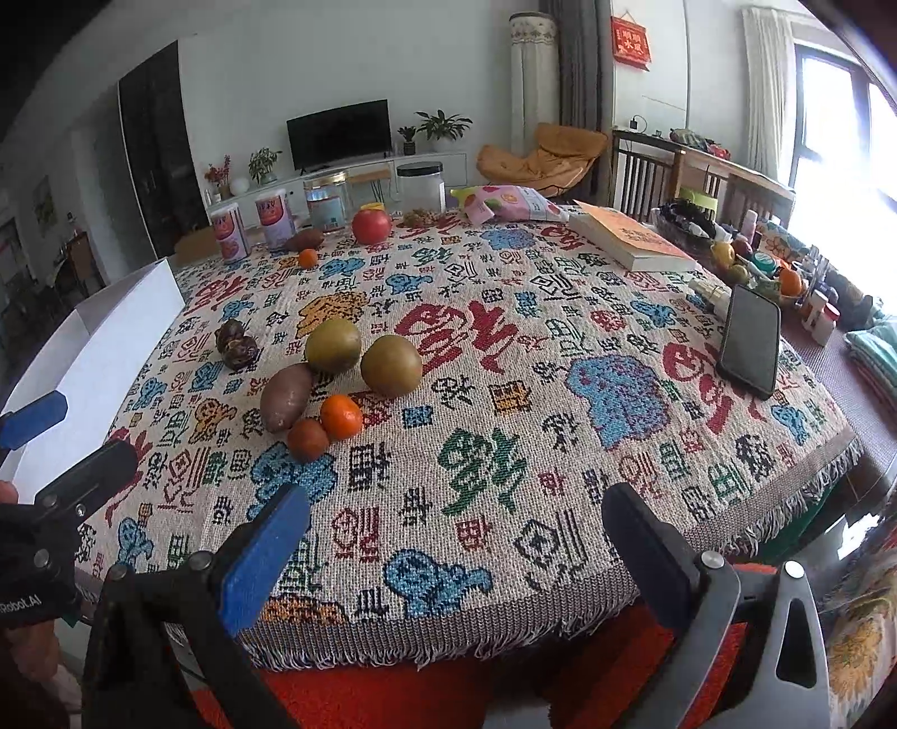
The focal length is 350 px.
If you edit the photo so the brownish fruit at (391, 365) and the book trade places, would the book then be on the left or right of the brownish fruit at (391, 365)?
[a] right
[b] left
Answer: b
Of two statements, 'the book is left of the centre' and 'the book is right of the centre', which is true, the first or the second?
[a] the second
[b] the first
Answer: a
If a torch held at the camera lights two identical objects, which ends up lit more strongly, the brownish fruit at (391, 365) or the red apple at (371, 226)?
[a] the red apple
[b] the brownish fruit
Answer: b
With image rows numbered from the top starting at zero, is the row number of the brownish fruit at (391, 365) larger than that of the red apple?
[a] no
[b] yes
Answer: b
